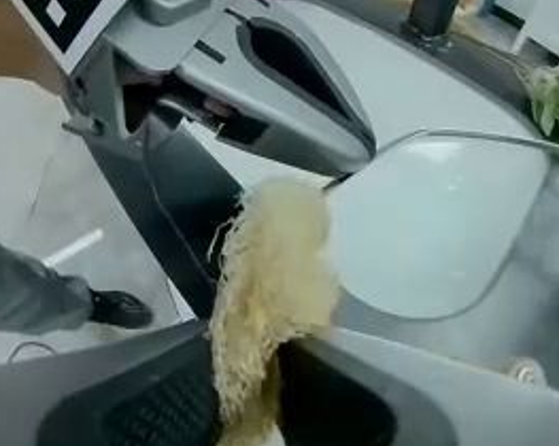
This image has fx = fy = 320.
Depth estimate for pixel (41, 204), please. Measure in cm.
Close to 105.9 centimeters.
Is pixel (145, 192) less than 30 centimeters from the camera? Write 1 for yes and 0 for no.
1
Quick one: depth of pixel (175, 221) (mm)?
That's 229 millimeters.
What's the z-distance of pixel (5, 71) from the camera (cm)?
It's roughly 14.0 centimeters from the lens.
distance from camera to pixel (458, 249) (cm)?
The depth is 23.2 centimeters.
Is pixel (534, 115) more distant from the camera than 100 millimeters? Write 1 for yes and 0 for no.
1
